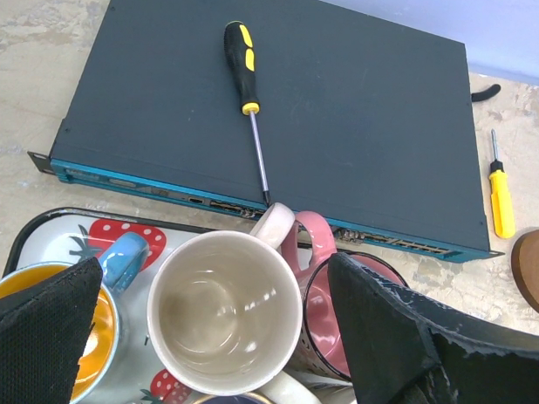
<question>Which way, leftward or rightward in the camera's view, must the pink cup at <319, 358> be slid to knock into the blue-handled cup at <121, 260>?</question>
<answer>leftward</answer>
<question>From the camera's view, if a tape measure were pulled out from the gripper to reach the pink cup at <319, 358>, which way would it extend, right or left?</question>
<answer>right</answer>
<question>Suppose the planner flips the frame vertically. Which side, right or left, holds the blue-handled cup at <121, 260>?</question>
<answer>left</answer>
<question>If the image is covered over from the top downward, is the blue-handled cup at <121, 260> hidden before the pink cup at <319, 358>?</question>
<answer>yes</answer>
